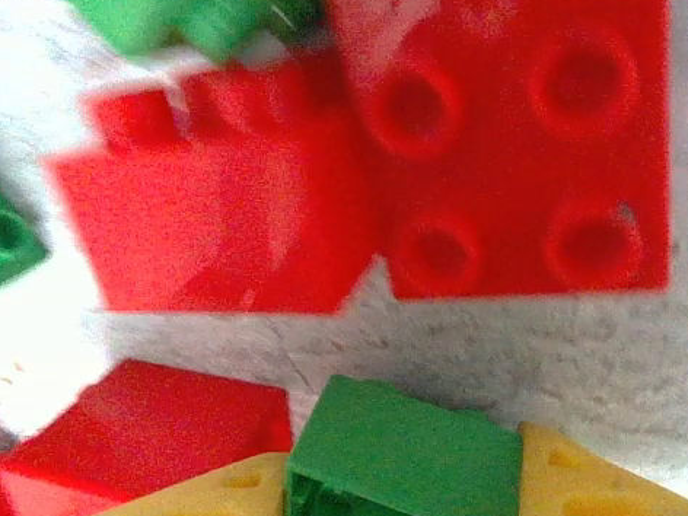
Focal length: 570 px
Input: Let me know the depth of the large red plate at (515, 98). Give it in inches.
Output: 2.1
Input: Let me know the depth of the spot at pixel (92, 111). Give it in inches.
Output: 2.5
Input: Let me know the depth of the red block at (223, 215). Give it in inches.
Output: 2.3
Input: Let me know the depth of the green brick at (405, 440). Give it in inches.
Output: 3.3
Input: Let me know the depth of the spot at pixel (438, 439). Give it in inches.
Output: 3.4
